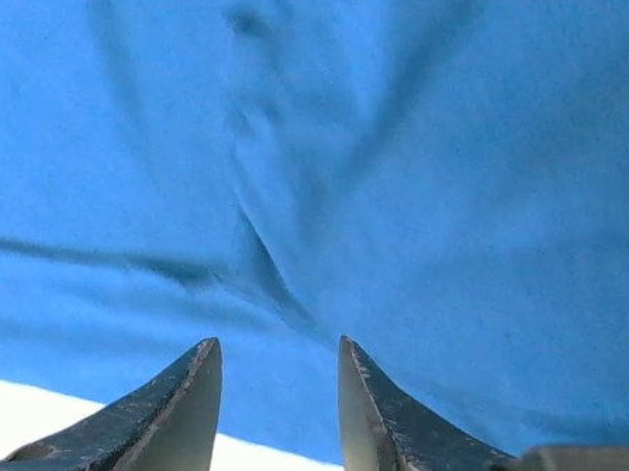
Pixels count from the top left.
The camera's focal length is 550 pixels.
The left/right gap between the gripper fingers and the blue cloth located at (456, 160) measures 6.6 cm to the right.
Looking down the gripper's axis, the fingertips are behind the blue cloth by 9.1 cm.
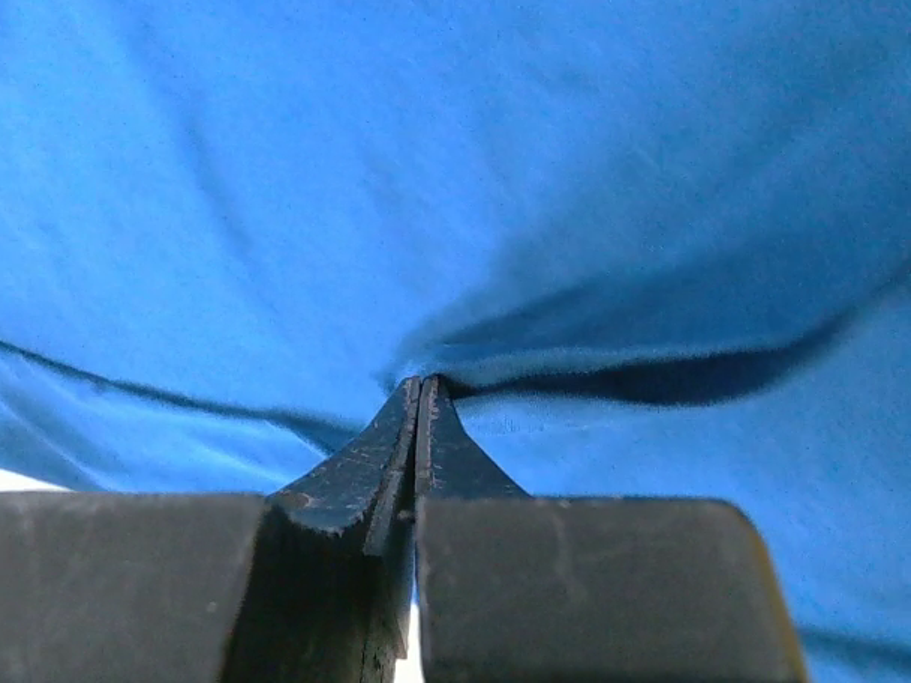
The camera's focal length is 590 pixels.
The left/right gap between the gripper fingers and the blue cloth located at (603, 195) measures 5.0 cm to the right.
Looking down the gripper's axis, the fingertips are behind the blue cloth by 5.4 cm.
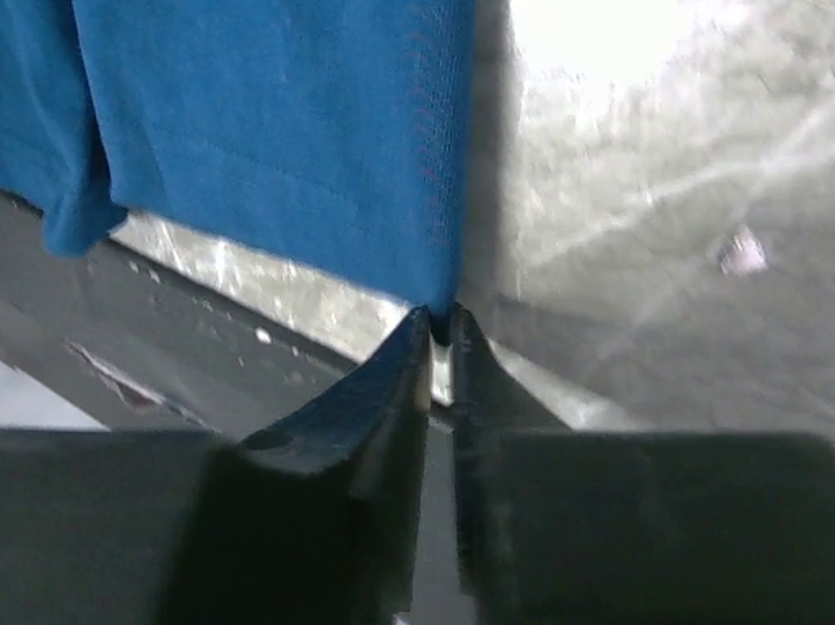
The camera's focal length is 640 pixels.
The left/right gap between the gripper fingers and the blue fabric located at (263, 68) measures 3.9 cm to the left.
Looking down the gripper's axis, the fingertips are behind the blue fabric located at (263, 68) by 3.8 cm.
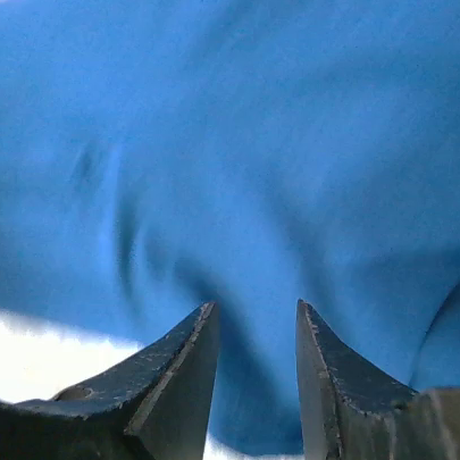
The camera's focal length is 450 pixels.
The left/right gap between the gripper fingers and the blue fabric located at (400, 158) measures 5.0 cm to the right.
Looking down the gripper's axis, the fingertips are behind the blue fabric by 4.6 cm.
